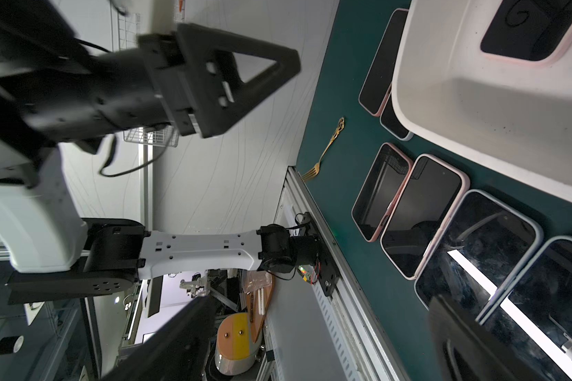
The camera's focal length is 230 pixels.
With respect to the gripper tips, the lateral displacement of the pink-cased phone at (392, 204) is 4.6 in to the right.
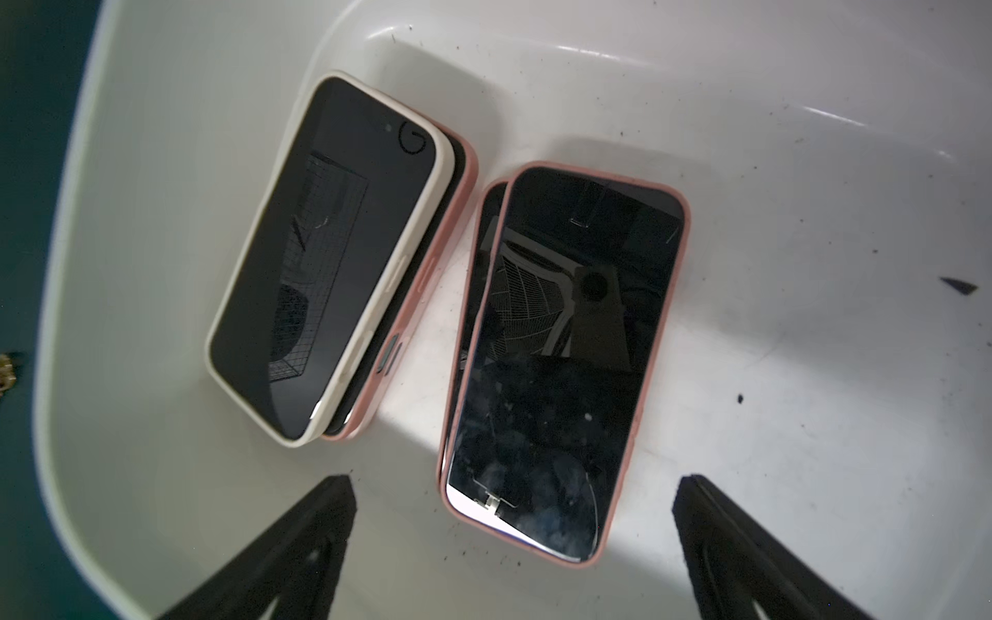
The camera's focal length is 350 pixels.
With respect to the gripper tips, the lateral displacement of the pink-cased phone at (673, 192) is 2.4 in to the right.
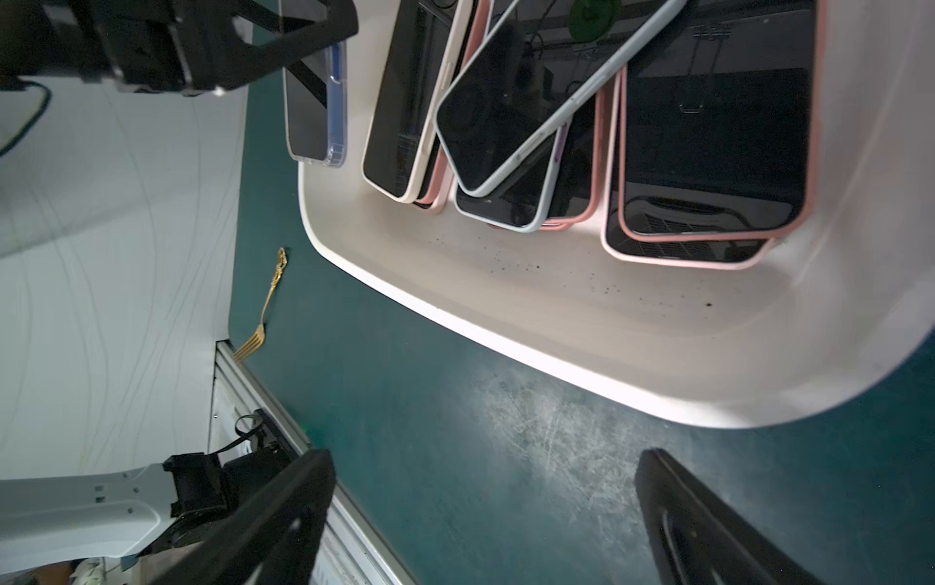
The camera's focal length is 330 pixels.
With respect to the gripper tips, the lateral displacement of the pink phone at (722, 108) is 4.4 in to the right.
